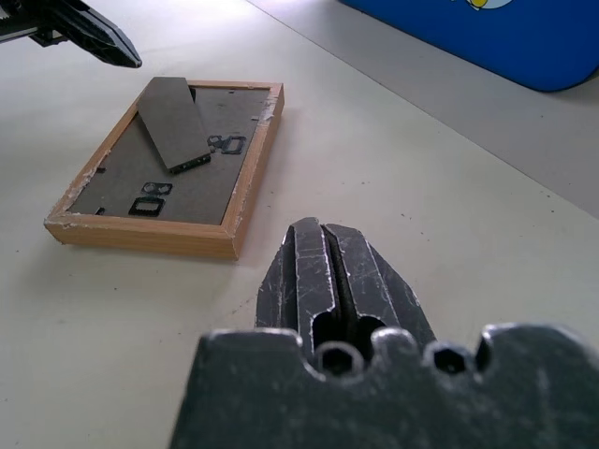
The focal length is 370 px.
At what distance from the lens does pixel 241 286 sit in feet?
0.60

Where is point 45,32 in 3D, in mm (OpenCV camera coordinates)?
(-173, -132, 253)

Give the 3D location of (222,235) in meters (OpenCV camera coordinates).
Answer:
(-0.035, 0.005, 0.179)

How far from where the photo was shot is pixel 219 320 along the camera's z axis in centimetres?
17.1

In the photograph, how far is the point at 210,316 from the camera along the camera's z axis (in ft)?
0.57

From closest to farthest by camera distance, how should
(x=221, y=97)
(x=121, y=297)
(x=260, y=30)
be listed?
(x=121, y=297) < (x=221, y=97) < (x=260, y=30)

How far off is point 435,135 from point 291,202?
0.12m

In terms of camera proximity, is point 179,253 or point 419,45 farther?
point 419,45

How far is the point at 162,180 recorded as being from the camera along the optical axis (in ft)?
0.69

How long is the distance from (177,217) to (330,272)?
0.439 feet

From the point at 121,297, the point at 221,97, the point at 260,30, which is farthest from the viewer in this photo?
the point at 260,30

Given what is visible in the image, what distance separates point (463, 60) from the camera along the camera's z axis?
32.8 centimetres

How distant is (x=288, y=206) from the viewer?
21.7cm

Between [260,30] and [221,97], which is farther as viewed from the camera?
[260,30]

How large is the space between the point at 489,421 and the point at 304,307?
3.1 cm

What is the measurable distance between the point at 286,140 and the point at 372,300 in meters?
0.21

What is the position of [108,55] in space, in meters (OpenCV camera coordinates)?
(-0.131, -0.118, 0.256)

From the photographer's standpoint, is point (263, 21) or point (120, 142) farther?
point (263, 21)

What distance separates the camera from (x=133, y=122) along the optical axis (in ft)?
0.82

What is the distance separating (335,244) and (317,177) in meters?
0.15

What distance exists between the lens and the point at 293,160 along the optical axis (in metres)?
0.24

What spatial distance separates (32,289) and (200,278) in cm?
8.6

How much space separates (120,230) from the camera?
18.4 centimetres
